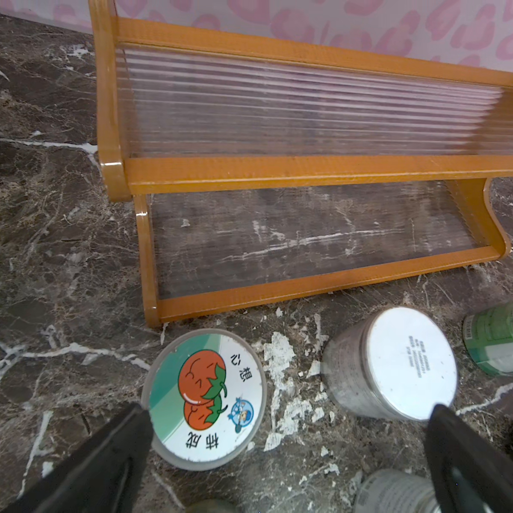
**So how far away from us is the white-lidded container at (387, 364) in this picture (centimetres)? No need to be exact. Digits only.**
23

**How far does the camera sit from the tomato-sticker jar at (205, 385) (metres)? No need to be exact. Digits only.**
0.20

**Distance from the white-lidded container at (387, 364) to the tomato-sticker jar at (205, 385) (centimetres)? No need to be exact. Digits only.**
14

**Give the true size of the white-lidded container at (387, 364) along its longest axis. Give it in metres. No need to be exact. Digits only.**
0.12

